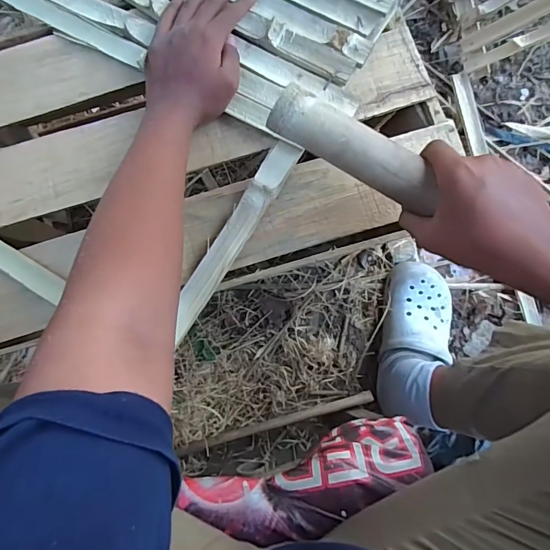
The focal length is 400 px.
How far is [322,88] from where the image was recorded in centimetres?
40.9

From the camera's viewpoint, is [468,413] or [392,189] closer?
[392,189]

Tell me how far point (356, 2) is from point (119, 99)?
51.3 cm

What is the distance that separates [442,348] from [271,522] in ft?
1.258

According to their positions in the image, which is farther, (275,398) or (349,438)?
(275,398)

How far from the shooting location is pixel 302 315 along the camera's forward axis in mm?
760

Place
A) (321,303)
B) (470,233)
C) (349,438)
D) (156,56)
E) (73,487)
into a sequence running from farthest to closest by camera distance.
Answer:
(321,303) > (349,438) > (156,56) > (470,233) > (73,487)

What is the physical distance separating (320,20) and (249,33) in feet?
0.257

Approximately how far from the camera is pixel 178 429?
693 millimetres

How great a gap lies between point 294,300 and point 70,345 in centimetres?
56.1

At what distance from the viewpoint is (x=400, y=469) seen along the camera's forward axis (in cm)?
55.1

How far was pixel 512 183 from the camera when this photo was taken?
32.1 centimetres

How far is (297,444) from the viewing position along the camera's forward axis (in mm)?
771

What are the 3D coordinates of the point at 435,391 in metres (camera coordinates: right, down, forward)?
(0.221, 0.155, 0.628)

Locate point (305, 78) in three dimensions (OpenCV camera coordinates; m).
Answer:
(0.032, -0.215, 0.410)

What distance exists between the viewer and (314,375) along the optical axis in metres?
0.764

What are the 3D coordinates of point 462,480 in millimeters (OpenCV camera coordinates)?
(173, 188, 438)

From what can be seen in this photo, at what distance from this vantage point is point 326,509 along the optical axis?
527 millimetres

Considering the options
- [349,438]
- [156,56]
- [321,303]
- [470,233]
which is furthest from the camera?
[321,303]

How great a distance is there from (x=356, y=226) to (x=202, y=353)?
383 mm

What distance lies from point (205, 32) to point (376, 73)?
0.649ft

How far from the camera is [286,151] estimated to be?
416 mm

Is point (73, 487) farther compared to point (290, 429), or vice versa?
point (290, 429)
